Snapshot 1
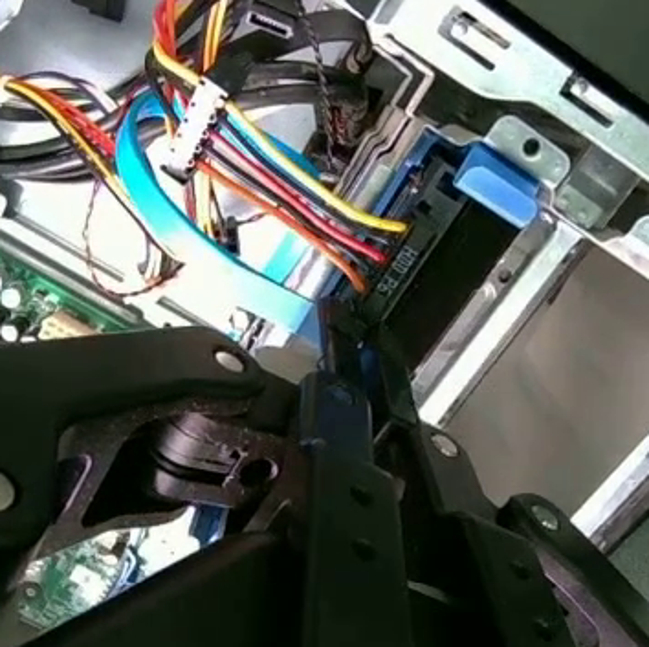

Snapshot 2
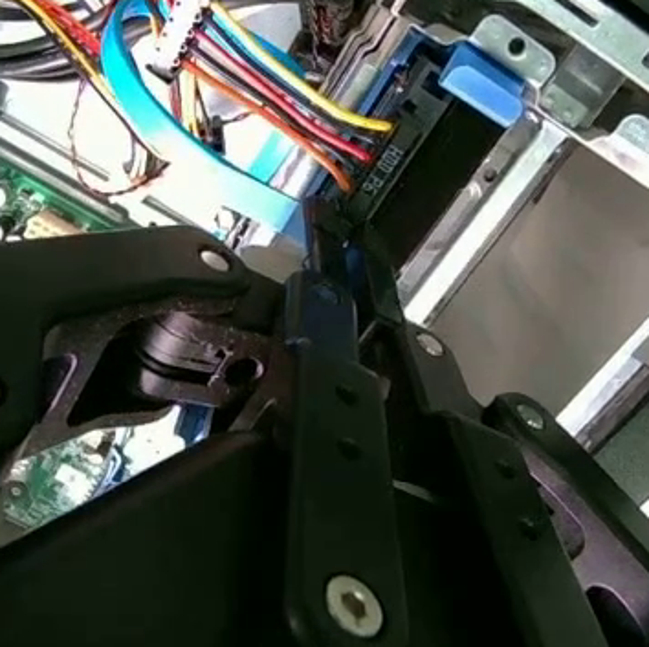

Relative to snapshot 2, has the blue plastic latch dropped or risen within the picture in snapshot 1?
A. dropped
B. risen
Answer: A
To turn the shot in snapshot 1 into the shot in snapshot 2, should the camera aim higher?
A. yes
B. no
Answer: B
